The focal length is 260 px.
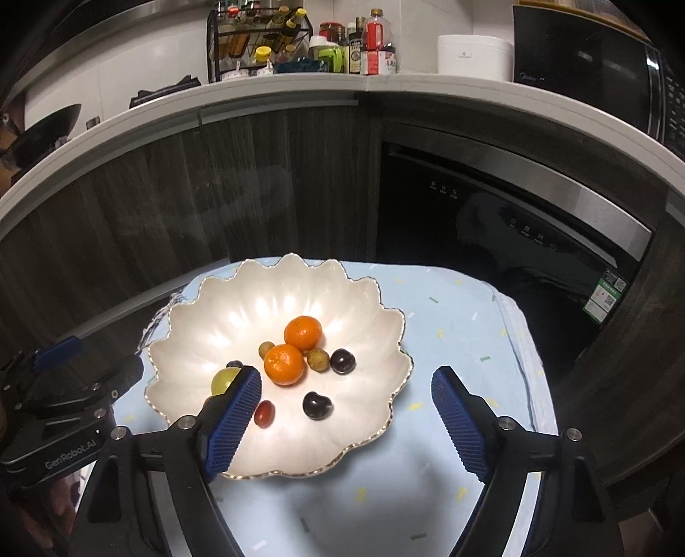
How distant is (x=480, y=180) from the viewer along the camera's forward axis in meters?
0.40

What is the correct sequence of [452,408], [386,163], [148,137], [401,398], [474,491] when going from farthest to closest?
[386,163] > [148,137] > [401,398] > [474,491] > [452,408]

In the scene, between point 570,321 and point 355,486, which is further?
point 570,321

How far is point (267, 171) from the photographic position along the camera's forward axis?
0.50 metres

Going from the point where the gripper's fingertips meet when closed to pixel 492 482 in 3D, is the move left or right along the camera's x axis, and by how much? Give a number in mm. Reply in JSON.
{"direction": "right", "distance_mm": 38}

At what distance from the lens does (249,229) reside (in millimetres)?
557

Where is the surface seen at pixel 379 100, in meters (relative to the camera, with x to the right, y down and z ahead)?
(0.078, -0.456, 0.488)

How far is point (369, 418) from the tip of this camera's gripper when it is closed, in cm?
11.9

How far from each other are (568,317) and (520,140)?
0.30 metres

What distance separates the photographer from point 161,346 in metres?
0.25

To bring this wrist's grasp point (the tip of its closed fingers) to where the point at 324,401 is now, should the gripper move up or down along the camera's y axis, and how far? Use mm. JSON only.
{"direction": "down", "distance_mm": 67}

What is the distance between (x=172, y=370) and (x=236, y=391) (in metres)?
0.23

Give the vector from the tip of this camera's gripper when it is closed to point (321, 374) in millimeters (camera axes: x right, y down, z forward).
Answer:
(-29, 53, 161)

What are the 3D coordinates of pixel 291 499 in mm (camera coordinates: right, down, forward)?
(-51, 190, 188)

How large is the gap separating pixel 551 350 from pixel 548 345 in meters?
0.01

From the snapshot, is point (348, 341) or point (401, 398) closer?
point (401, 398)

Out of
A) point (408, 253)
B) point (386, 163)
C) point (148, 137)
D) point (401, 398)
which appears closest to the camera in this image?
point (401, 398)

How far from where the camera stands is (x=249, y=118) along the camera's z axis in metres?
0.41

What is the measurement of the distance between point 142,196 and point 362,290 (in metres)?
0.45

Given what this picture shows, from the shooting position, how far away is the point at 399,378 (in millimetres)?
229

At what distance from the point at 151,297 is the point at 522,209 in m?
0.77

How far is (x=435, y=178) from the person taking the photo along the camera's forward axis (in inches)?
18.66

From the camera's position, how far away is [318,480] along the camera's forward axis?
205 mm

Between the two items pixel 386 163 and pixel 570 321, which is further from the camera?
pixel 386 163

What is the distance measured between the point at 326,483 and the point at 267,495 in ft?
0.19

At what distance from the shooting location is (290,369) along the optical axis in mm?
263

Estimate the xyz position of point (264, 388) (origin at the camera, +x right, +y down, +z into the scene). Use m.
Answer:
(-0.092, 0.104, 0.276)
